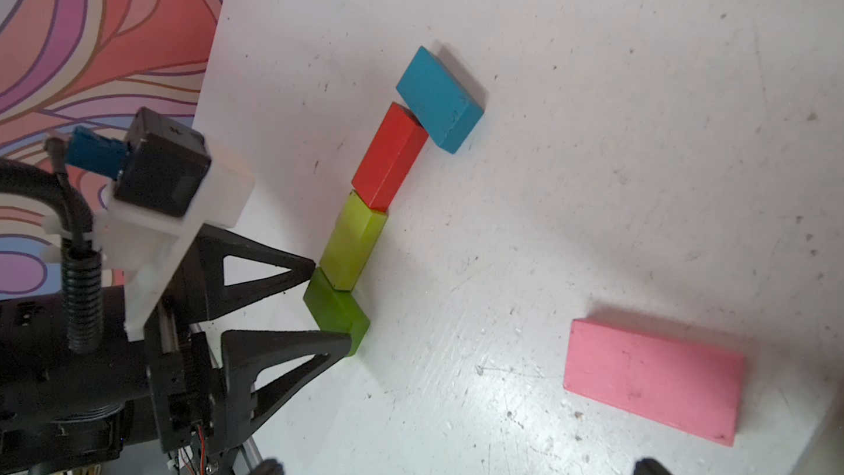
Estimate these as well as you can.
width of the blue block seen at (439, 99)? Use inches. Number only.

1.3

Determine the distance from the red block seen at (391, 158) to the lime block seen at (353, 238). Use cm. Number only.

5.9

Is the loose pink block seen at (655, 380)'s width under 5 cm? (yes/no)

Yes

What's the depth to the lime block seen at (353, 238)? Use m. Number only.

0.270

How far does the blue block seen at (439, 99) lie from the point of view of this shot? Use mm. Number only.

230

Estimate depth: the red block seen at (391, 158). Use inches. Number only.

9.9

